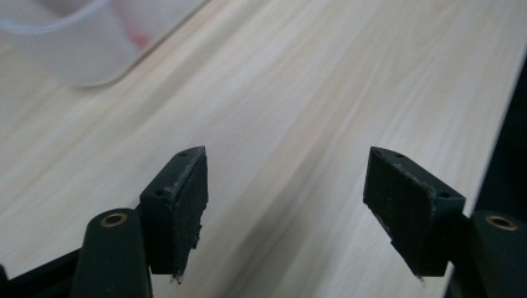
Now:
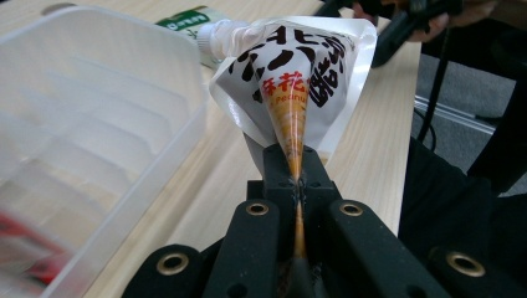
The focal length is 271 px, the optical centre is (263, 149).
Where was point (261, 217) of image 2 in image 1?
on the gripper
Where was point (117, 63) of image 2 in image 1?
out of view
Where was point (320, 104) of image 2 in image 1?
out of view
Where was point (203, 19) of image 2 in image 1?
out of view
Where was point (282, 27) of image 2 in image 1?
out of view
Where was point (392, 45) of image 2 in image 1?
moved
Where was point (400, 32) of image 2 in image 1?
moved
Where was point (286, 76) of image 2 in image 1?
out of view
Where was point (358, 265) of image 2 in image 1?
on the gripper
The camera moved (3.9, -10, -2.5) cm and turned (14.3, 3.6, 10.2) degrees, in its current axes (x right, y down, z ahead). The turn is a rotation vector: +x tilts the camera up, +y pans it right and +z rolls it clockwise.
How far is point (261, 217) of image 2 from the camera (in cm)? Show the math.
In image 1: it moves with the camera, so can't triangulate
Estimated depth ≈ 6.9 cm
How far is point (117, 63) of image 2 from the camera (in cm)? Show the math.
In image 1: out of view, so can't triangulate
Estimated depth ≈ 26.8 cm
